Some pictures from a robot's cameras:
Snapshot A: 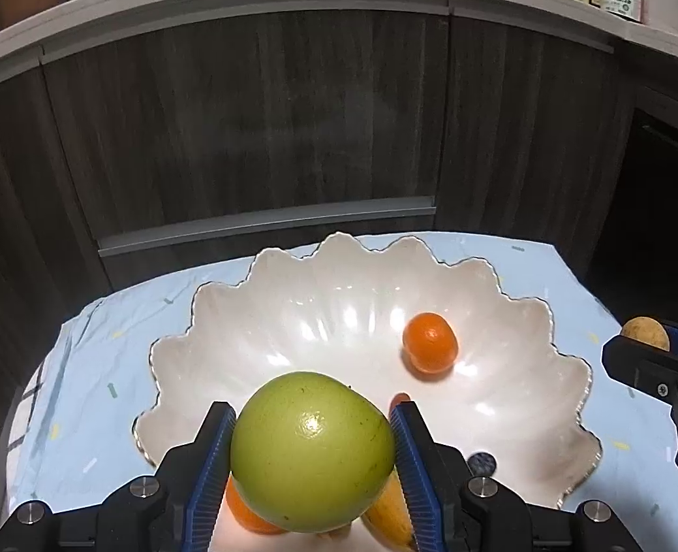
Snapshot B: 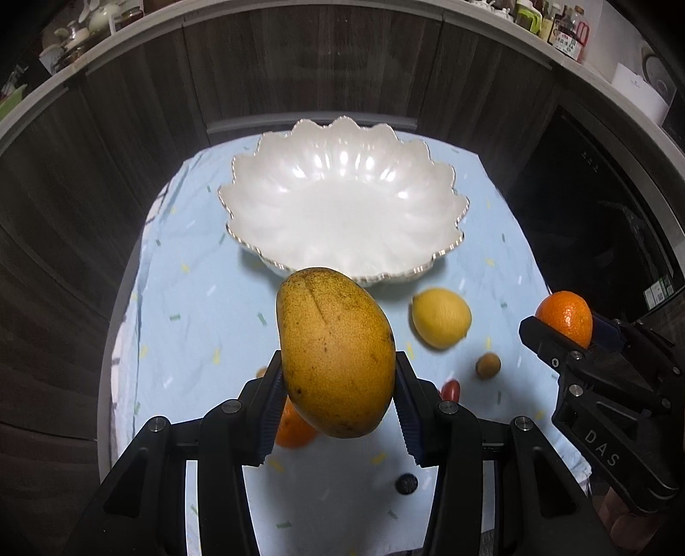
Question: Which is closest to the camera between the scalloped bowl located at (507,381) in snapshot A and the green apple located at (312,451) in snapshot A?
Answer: green apple

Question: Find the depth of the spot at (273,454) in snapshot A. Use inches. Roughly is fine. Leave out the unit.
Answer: 4

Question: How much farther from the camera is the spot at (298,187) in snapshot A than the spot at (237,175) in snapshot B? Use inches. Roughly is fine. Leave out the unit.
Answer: 13

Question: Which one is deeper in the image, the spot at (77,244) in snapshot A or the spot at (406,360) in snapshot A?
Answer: spot at (77,244) in snapshot A

